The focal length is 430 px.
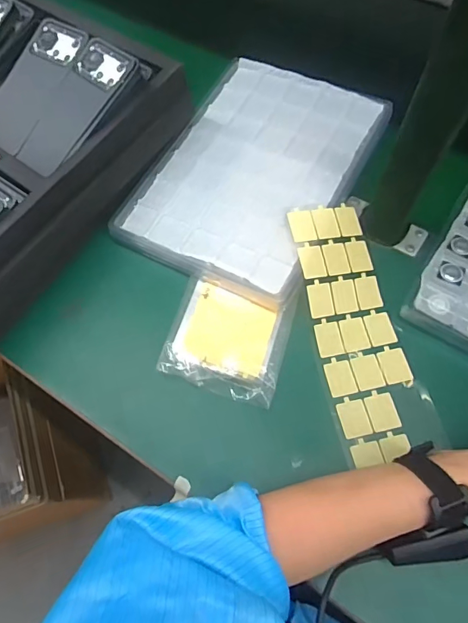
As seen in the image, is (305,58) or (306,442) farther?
(305,58)

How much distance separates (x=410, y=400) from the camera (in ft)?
1.424

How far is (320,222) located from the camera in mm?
482

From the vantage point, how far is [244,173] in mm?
525

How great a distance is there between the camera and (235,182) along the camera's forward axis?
0.519 m

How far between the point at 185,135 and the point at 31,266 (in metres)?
0.255

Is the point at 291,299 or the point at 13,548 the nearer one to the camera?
the point at 291,299

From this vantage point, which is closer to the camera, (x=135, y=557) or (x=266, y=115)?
(x=135, y=557)

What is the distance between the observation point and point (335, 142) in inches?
21.27

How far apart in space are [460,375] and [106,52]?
19.53 inches

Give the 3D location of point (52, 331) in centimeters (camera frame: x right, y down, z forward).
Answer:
(-20.4, 2.3, 48.2)

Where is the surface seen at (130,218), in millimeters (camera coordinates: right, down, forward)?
(-122, -109, 511)

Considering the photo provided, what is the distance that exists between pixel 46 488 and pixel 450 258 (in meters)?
0.736

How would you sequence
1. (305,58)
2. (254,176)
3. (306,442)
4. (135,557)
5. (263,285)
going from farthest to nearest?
(305,58) → (254,176) → (263,285) → (306,442) → (135,557)

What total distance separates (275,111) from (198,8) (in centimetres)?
69.4

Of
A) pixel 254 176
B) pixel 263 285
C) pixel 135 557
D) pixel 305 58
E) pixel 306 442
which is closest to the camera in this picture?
pixel 135 557

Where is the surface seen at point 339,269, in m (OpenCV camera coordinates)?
(0.113, -0.045, 0.473)

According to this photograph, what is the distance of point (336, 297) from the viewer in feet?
1.534

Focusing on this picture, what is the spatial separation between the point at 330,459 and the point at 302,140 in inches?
14.72

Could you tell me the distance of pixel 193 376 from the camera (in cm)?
43.5

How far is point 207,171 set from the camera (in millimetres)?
529

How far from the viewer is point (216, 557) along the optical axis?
28.2 cm

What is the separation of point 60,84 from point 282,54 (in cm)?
72.1
